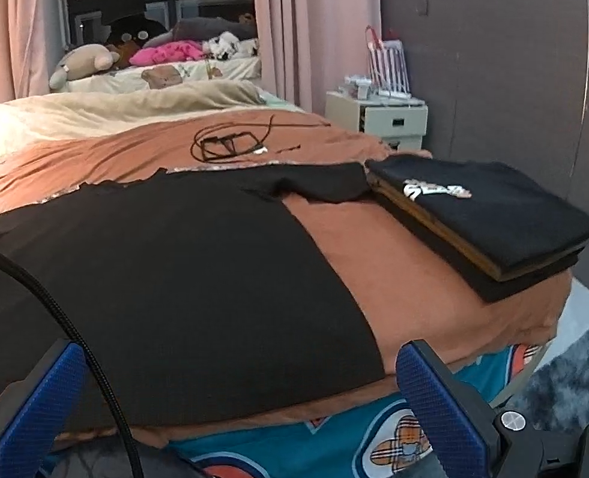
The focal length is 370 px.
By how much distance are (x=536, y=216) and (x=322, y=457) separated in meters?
0.402

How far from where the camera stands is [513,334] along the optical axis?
449 millimetres

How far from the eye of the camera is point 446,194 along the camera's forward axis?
19.06 inches

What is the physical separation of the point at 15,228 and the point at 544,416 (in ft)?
3.465

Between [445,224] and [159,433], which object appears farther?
[445,224]

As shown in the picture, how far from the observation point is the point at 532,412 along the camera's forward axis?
0.623 meters

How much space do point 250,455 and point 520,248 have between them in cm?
36.2

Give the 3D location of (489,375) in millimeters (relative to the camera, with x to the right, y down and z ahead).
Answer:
(279, 188, 461)

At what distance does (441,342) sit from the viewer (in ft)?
1.206

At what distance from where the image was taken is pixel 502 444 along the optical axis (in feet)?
0.221

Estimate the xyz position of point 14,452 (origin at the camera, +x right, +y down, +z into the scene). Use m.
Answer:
(-0.063, 0.051, 0.061)

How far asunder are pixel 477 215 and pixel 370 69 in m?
1.758

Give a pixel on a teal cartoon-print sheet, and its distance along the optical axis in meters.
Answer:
(366, 450), 0.412 meters

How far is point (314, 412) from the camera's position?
0.340m

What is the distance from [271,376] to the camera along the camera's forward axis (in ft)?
0.984

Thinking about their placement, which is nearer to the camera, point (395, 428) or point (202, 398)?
point (202, 398)

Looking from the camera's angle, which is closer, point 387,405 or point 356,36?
point 387,405

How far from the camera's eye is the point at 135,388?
10.65 inches
